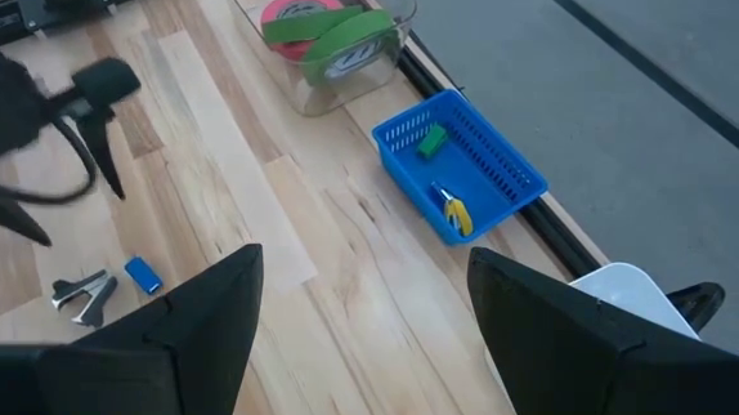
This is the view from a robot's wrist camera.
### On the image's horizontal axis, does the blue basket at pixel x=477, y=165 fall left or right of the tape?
right

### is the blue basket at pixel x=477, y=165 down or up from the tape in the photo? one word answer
down

